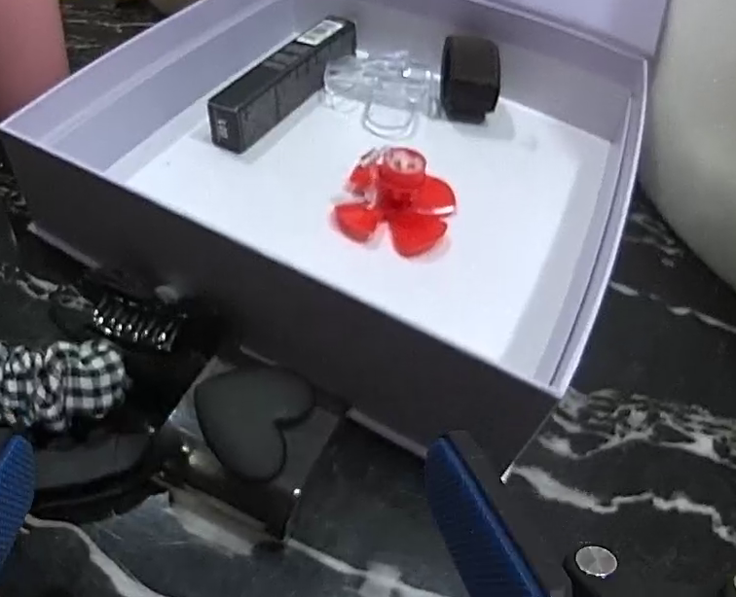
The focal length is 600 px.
Q: What is the depth value of the checked fabric bow at pixel (39,376), in inches? Roughly is fine. Tell me briefly.
A: The camera is 6 in from the checked fabric bow at pixel (39,376).
Q: what depth is the black tube at pixel (277,80) at
In inches, please. Roughly is fine. Tell me briefly.
A: Its depth is about 11 in.
Q: Could you estimate how much farther the red flower clip at pixel (394,201) is from the camera than the open lilac box at pixel (263,328), in inches? Roughly is fine. Tell me briefly.
A: By about 2 in.
Q: Tell me which of pixel (447,173) and pixel (183,513) is more distant from the lens. Tell me briefly.
A: Pixel (447,173).
Q: depth check: pixel (148,18) beyond pixel (59,513)? (yes/no)
A: Yes
Q: I want to know how far pixel (90,578) is from the camera. In inches, please. Roughly is fine. Tell me briefly.
A: Roughly 6 in from the viewpoint.
